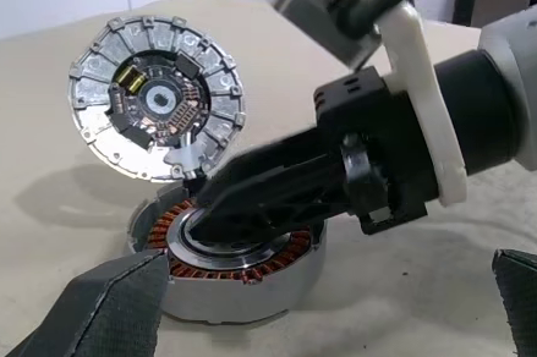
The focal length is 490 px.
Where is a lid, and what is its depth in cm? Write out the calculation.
Location: (155, 88)
Opposite edges: (90, 46), (222, 152)
Size in pixels = √((222 - 90)² + (152 - 46)²) = 169 px
Real size ≈ 8.3 cm
Depth = focal length × real size / size in pixels = 490 × 8.3 / 169 = 24.1 cm
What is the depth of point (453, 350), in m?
0.192
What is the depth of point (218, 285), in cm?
19.4
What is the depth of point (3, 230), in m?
0.252
